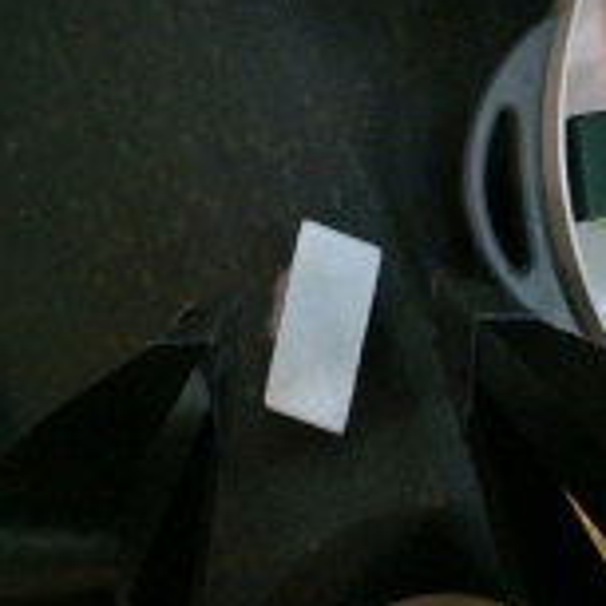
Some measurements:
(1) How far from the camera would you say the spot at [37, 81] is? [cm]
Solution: Roughly 19.2 cm from the viewpoint.
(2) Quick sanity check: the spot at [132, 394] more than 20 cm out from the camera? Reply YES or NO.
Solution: NO
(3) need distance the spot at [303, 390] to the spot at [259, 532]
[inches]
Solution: Approximately 2.1 in.
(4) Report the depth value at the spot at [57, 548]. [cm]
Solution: Somewhere near 7.3 cm.
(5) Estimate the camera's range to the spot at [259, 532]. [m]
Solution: Looks like 0.195 m.
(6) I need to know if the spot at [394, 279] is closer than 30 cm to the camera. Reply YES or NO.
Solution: YES
